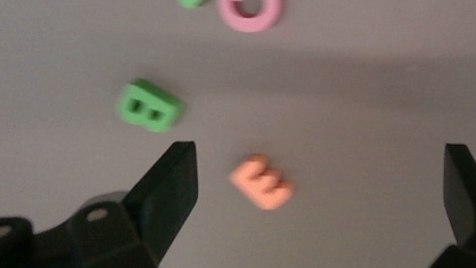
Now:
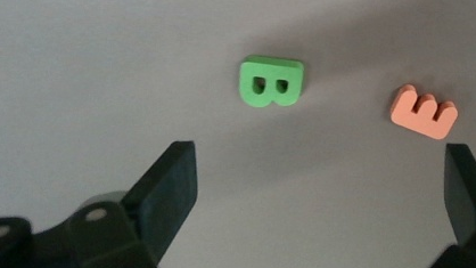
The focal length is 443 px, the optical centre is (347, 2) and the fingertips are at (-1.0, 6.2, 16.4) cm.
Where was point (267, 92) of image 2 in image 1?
[140, 114]
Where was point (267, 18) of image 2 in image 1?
[164, 57]
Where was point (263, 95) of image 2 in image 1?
[136, 115]
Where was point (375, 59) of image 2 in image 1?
[240, 125]
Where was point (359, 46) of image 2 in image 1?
[231, 109]
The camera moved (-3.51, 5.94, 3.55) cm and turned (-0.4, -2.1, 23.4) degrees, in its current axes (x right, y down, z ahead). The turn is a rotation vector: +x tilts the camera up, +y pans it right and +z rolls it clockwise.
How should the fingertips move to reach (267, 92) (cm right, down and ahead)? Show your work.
In image 1: (140, 114)
Lens distortion: small
Without the rotation = (140, 114) rotated by (0.4, 2.1, -23.4) degrees = (219, 178)
Parallax in y = 178 - 92 = 86 px
Pixels from centre = 178 - 2 = 176 px
Depth = (focal length * move down - pixels from centre * move ahead) / parallax = (443 * 5.94 - 176 * 3.55) / 86 = (2631.42 - 624.8) / 86 = 2006.62 / 86 = 23.3 cm
Right of the camera = (x - centre x) * depth / focal length = (267 - 347) * 23.3 / 443 = -4.2 cm
Down from the camera = (y - centre y) * depth / focal length = (92 - 2) * 23.3 / 443 = 4.7 cm
Offset = (right, down, depth) - fingertips = (-4.2, 4.7, 23.3) - (-1.0, 6.2, 16.4) = (-3.2, -1.5, 6.9) cm
Between the fingers? no
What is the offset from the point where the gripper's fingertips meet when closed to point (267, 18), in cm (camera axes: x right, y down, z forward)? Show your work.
In image 1: (164, 57)
Lens distortion: small
Without the rotation = (164, 57) rotated by (0.4, 2.1, -23.4) degrees = (218, 117)
Parallax in y = 117 - 18 = 99 px
Pixels from centre = 117 - 2 = 115 px
Depth = (focal length * move down - pixels from centre * move ahead) / parallax = (443 * 5.94 - 115 * 3.55) / 99 = (2631.42 - 408.25) / 99 = 2223.17 / 99 = 22.5 cm
Right of the camera = (x - centre x) * depth / focal length = (267 - 347) * 22.5 / 443 = -4.1 cm
Down from the camera = (y - centre y) * depth / focal length = (18 - 2) * 22.5 / 443 = 0.8 cm
Offset = (right, down, depth) - fingertips = (-4.1, 0.8, 22.5) - (-1.0, 6.2, 16.4) = (-3.1, -5.4, 6.1) cm
Between the fingers? no
